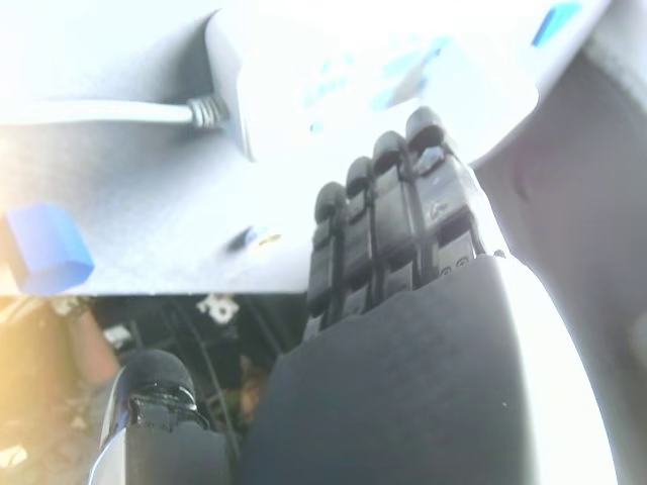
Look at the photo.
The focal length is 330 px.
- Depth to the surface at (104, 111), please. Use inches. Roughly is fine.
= 5
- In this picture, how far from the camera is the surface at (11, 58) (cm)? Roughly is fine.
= 11
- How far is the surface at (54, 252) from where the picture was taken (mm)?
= 162
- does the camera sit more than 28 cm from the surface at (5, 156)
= No
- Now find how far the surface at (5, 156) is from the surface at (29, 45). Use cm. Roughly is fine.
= 5
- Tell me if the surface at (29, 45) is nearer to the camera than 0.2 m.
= Yes
